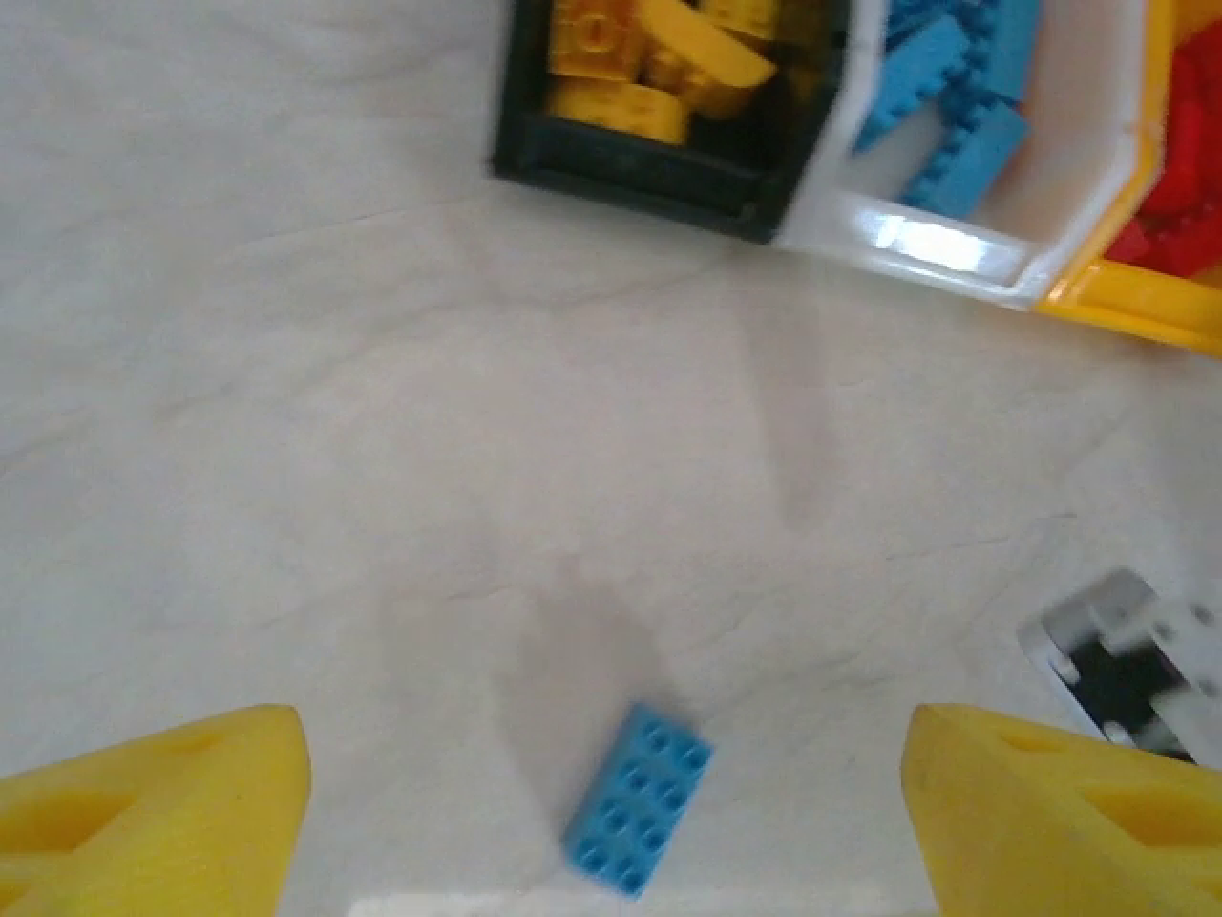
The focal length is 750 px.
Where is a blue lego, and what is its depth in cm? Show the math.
Pixel: (617, 839)
Opposite edges: (596, 878), (677, 724)
Apparent size = sqrt((677 - 596)^2 + (878 - 724)^2) = 174 px
Real size ≈ 6.2 cm
Distance = focal length * real size / apparent size = 750 * 6.2 / 174 = 26.7 cm
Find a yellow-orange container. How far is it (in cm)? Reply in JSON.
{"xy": [1104, 295], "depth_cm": 32.4}
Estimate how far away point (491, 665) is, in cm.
29.7
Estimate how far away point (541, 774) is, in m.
0.296
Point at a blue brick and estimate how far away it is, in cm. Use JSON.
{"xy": [927, 58], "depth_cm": 32.8}
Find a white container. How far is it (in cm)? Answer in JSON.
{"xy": [1003, 256], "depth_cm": 31.2}
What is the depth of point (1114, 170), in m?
0.288
